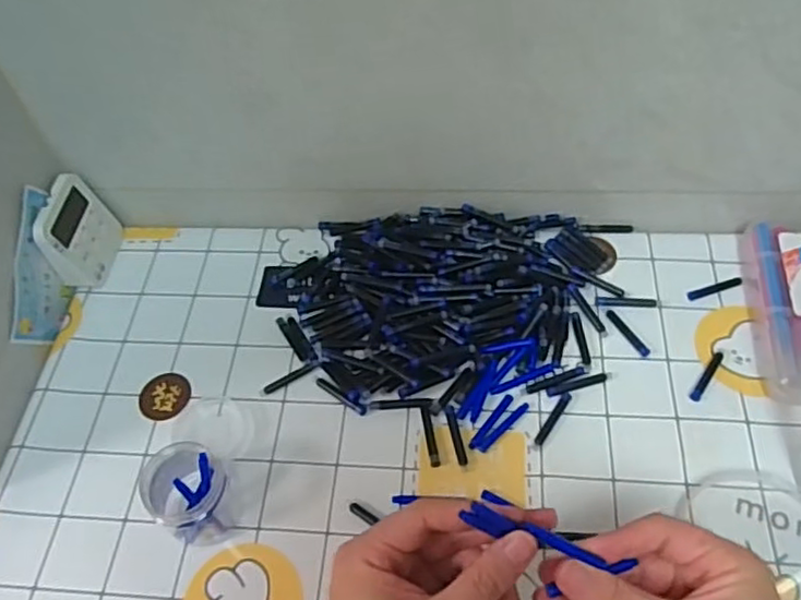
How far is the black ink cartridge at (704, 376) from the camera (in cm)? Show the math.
Endpoints: (721, 351), (692, 400)
True size ≈ 4.3 cm
Apparent size = sqrt((721 - 692)^2 + (400 - 351)^2) = 57 px
Focal length ≈ 700 px
Distance = focal length * true size / apparent size = 700 * 4.3 / 57 = 52.8 cm
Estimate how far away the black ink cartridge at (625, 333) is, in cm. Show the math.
Endpoints: (606, 310), (648, 356)
True size ≈ 4.8 cm
Apparent size = sqrt((648 - 606)^2 + (356 - 310)^2) = 62 px
Distance = focal length * true size / apparent size = 700 * 4.8 / 62 = 54.2 cm
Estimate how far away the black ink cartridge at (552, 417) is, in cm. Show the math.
Endpoints: (569, 393), (536, 446)
True size ≈ 4.5 cm
Apparent size = sqrt((569 - 536)^2 + (446 - 393)^2) = 62 px
Distance = focal length * true size / apparent size = 700 * 4.5 / 62 = 50.8 cm
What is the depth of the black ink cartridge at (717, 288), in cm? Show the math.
Endpoints: (687, 297), (742, 280)
True size ≈ 4.7 cm
Apparent size = sqrt((742 - 687)^2 + (297 - 280)^2) = 58 px
Distance = focal length * true size / apparent size = 700 * 4.7 / 58 = 56.7 cm
